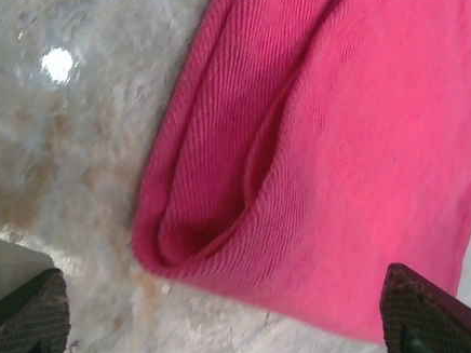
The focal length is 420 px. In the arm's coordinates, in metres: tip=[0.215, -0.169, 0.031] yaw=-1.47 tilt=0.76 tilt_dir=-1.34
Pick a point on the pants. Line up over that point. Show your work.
Pants: at (359, 86)
Where the gripper would land: (203, 275)
Gap right in the picture ≈ 0.079 m
Gap up in the picture ≈ 0.030 m
Picture right, in the arm's axes = (cos(yaw), sin(yaw)) = (cos(-1.47), sin(-1.47)) = (0.101, -0.995)
Picture up, in the arm's axes = (-sin(yaw), cos(yaw)) = (0.995, 0.101)
Move = gap right × picture right + gap up × picture up = 0.079 × (0.101, -0.995) + 0.030 × (0.995, 0.101) = (0.038, -0.076) m
Goal = tip + move = (0.215, -0.169) + (0.038, -0.076) = (0.253, -0.245) m
Distance to move = √(0.038² + (-0.076)²) = 0.085 m
Lined up before moving (within 0.02 m)? 0.085 ≥ 0.02, so no
